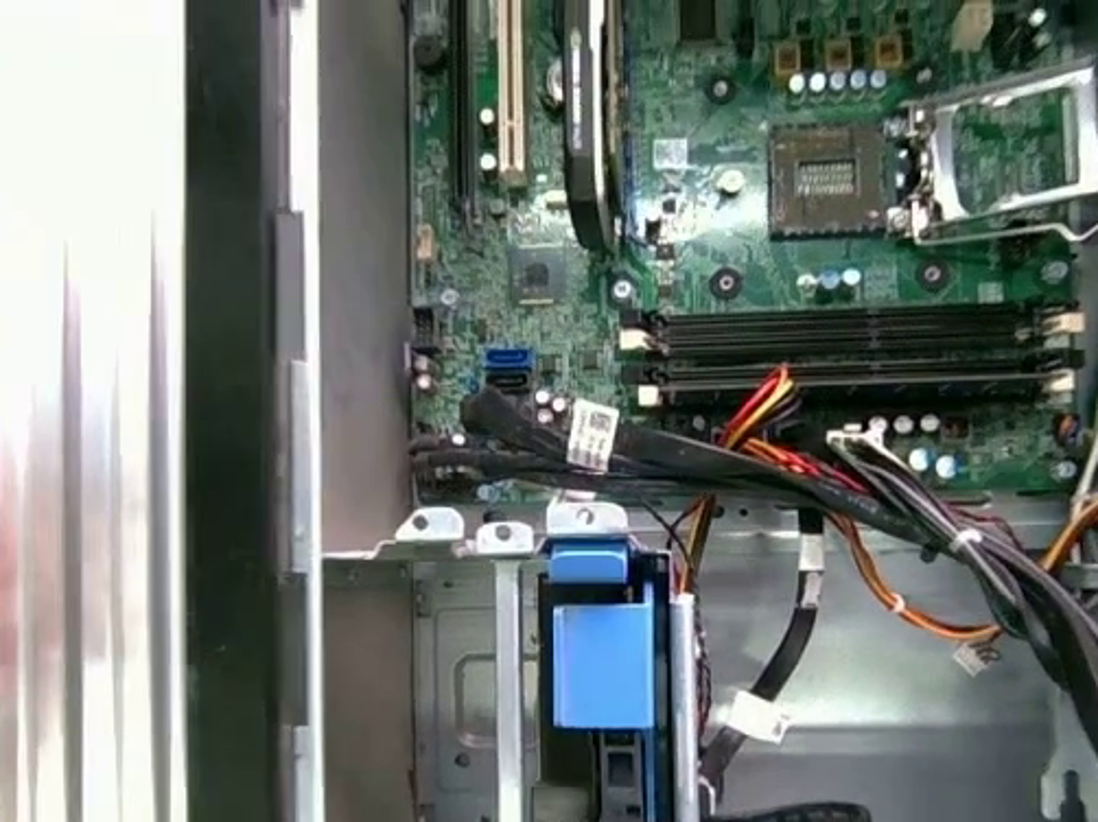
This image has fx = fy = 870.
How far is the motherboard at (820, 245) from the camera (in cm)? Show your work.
Actual size ≈ 24.2 cm
Opposite edges: (415, 243), (1073, 247)
Size in pixels = √((1073 − 415)² + (247 − 243)²) = 658 px
Distance from the camera = focal length × actual size / size in pixels = 870 × 24.2 / 658 = 32.0 cm
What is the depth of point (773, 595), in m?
0.333
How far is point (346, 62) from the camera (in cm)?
27.1
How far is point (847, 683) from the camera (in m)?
0.330
